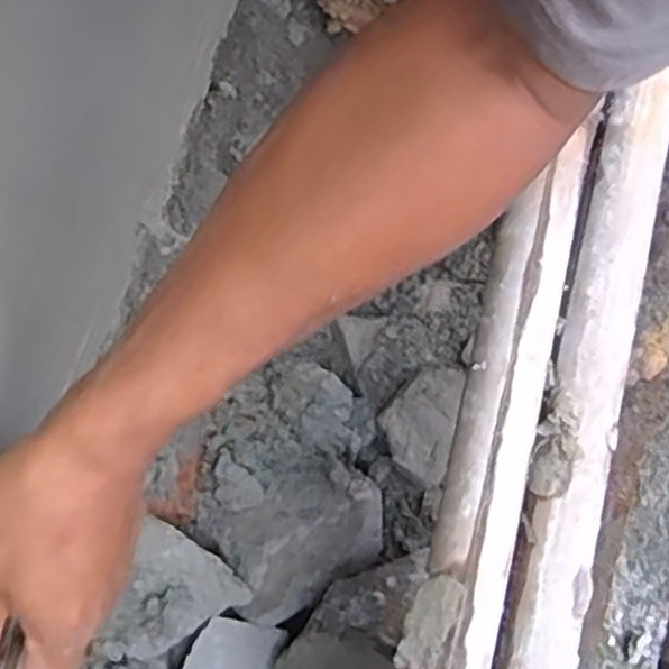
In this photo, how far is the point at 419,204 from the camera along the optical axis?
11.20 inches

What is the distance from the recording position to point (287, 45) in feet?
2.504

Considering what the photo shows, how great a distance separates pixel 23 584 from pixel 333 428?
1.340ft

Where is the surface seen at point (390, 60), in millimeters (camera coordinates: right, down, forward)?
(20, -92, 290)

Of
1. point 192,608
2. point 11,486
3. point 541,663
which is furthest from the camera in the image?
point 192,608

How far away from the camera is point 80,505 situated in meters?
0.329

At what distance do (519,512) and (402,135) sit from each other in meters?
0.252

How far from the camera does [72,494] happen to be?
1.071ft

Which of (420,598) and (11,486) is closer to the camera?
(11,486)

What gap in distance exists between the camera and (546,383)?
0.480 m

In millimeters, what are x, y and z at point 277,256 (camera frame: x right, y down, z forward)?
(-18, -27, 303)

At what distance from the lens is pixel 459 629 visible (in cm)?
43.0

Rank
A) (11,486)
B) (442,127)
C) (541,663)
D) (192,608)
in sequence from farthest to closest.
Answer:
(192,608) → (541,663) → (11,486) → (442,127)

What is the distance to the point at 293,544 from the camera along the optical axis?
0.645 meters

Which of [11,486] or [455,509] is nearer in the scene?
[11,486]

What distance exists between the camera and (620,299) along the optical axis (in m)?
0.482

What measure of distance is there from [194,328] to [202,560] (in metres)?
0.359

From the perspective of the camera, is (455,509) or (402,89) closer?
(402,89)

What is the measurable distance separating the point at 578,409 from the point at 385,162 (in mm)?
239

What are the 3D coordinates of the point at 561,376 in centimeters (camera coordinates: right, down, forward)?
(13.0, 2.4, 47.8)

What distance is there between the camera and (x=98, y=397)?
0.323 meters

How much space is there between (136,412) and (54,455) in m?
0.033

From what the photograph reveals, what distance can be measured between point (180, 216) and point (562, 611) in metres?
0.395
